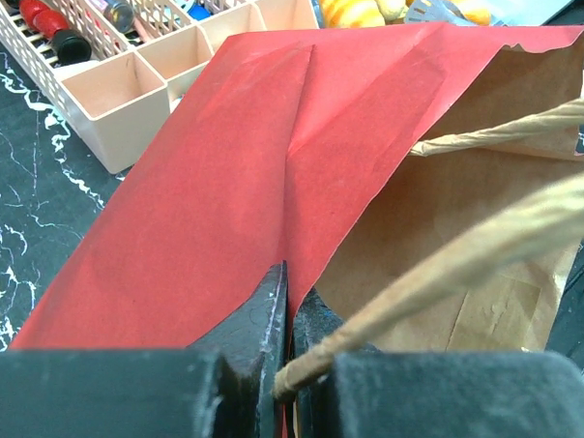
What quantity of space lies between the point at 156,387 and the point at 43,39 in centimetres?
63.5

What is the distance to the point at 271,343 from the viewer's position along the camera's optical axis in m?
0.08

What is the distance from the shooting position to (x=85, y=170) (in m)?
0.46

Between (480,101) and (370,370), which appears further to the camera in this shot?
(480,101)

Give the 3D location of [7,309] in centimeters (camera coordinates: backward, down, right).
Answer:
(-37.5, 8.2, -25.8)

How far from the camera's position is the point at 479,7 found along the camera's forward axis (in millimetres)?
672

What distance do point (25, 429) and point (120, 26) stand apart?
1.996ft

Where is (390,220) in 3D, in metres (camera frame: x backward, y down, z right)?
(-0.173, 0.001, 0.041)

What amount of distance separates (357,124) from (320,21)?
557mm

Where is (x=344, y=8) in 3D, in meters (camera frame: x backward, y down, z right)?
(-0.584, -0.295, 0.074)

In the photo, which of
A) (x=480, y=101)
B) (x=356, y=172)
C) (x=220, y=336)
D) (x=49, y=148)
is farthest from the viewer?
(x=49, y=148)

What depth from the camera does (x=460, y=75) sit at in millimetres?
118

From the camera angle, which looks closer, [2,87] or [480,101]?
[480,101]

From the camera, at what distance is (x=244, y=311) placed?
0.10 metres

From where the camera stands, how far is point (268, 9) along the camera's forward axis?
20.77 inches

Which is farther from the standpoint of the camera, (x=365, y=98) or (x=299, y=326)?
(x=365, y=98)

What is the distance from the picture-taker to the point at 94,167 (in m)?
0.46

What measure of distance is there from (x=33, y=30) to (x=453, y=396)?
65.8cm

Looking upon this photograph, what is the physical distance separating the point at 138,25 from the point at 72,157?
0.22 m

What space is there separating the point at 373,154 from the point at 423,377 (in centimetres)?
8.9

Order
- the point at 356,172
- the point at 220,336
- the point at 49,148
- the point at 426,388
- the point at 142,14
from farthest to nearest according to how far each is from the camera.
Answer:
the point at 142,14 > the point at 49,148 > the point at 356,172 > the point at 220,336 > the point at 426,388

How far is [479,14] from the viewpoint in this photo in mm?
671

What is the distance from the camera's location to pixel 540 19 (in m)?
0.71
